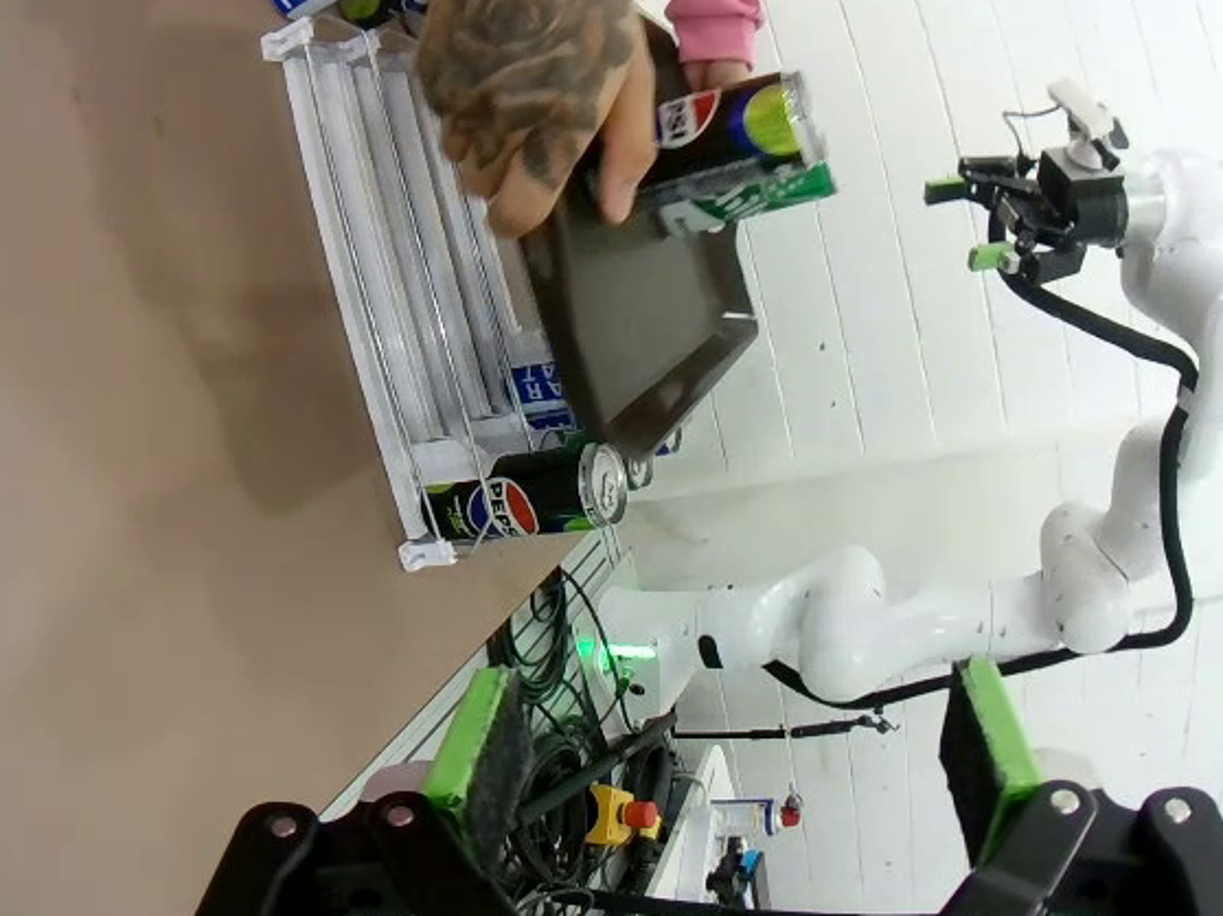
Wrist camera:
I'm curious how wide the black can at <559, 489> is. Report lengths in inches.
~2.0 in
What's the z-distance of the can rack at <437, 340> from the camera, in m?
~0.589 m
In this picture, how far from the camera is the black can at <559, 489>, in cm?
~48.8 cm
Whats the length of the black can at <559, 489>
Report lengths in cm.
~13.3 cm
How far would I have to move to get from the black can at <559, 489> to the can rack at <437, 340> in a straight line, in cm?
~17.7 cm
